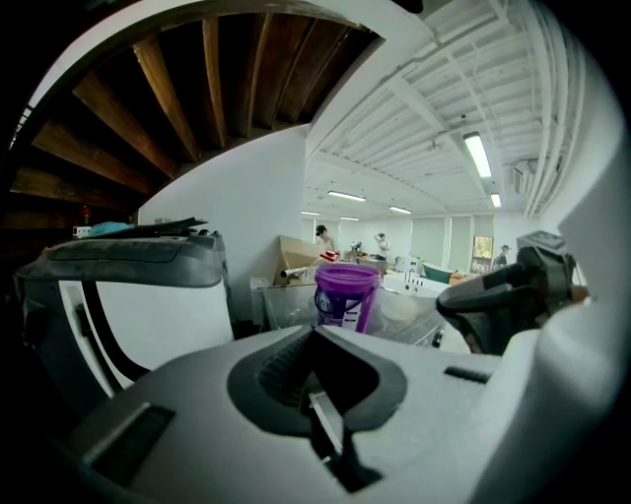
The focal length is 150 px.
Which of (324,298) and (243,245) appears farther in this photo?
(243,245)

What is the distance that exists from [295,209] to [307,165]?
1630 mm

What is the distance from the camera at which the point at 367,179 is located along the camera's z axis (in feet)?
10.30

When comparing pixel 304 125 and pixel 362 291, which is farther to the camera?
pixel 304 125

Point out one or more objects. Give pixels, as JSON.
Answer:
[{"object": "large black-and-white appliance", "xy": [129, 296]}]

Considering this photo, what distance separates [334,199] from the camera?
16.158ft

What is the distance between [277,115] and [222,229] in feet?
4.30

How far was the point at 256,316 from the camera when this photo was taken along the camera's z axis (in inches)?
42.58

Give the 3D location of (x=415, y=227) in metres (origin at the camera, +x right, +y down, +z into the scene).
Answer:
(4.108, -0.979, 5.224)

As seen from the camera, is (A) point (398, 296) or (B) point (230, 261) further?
(B) point (230, 261)

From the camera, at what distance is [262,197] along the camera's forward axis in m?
1.43

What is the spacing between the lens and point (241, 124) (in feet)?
3.22

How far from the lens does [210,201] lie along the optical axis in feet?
3.96

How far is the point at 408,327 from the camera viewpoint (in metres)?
0.35

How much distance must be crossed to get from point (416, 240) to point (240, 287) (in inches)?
244.31

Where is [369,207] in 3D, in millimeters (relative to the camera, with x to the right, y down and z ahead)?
(2184, -1754, 5427)

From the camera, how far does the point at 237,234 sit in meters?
1.37

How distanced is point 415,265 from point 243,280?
579.5 cm
